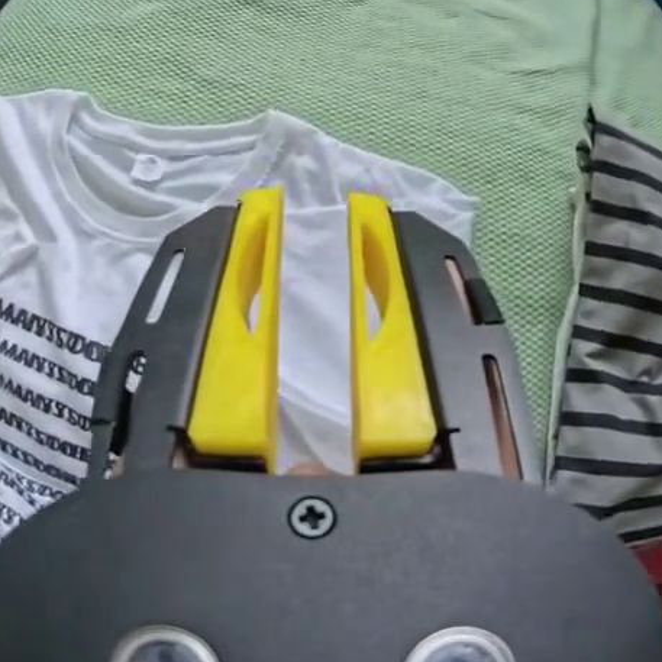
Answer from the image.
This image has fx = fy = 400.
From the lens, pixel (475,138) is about 32 centimeters away.
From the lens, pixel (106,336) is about 25 centimeters away.
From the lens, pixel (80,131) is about 26 centimeters away.
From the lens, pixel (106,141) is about 26 centimeters away.
